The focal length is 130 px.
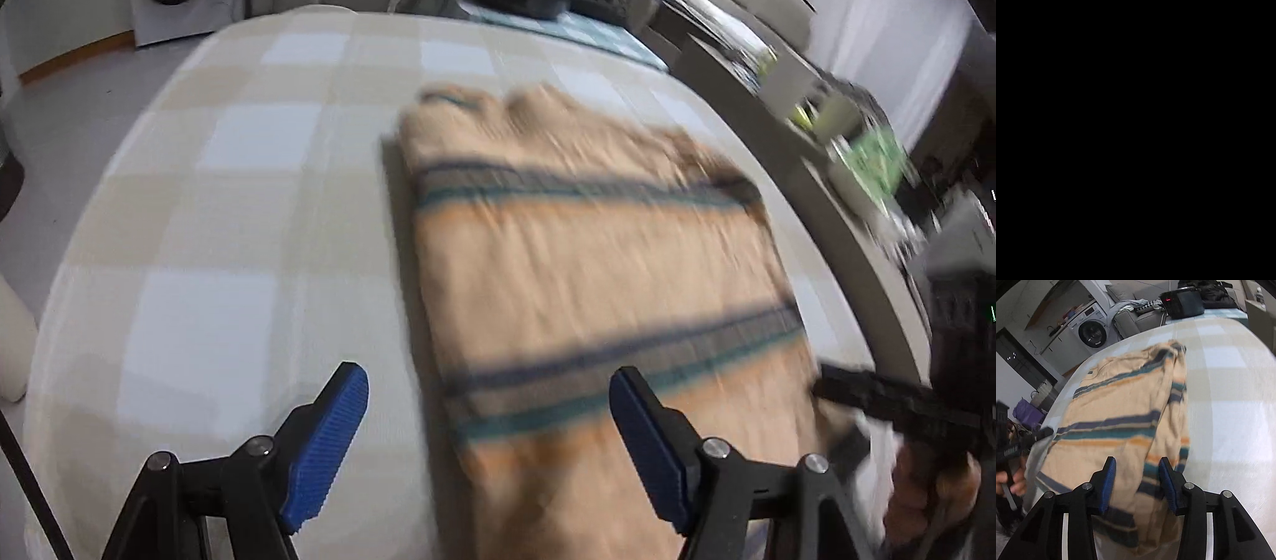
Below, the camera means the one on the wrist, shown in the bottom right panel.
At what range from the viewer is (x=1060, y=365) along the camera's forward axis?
2.495 meters

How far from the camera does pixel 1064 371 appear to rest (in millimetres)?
2640

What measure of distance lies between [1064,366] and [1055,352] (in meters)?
0.448

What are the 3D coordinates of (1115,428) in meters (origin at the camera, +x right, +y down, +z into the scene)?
(-0.026, 0.012, 0.173)

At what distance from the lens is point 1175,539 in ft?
0.253

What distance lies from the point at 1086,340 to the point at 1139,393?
214.2 cm

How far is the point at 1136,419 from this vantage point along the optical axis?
166 millimetres

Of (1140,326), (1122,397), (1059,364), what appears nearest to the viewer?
(1122,397)

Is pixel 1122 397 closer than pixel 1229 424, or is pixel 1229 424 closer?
pixel 1229 424

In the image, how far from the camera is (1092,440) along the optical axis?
179mm

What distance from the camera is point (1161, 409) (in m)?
0.151

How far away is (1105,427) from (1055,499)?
0.129 meters

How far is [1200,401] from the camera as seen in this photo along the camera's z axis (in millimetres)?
148

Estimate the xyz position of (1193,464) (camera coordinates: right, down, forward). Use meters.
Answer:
(0.056, 0.042, 0.114)

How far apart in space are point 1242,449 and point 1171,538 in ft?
0.353

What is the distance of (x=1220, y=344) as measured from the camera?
0.190 meters

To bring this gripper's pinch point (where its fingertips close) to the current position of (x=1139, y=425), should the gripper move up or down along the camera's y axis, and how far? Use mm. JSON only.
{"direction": "up", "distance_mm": 39}

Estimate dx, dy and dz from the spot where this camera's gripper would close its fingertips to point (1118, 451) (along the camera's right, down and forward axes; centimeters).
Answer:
(-2.1, -1.0, 2.1)

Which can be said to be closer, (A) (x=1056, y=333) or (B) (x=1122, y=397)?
(B) (x=1122, y=397)

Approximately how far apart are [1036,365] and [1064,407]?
311.4cm

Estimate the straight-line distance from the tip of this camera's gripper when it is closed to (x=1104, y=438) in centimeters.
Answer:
6.5

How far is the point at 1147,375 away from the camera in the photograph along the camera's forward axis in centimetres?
20.9

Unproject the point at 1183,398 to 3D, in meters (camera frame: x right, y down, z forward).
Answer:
(0.060, -0.027, 0.158)

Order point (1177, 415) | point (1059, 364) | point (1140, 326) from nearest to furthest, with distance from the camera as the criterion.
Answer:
1. point (1177, 415)
2. point (1140, 326)
3. point (1059, 364)

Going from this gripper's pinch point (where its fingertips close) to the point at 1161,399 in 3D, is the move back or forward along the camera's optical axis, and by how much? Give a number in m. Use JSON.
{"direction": "forward", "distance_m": 0.032}

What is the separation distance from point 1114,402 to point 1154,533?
0.618ft

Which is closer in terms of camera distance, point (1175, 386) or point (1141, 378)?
point (1175, 386)
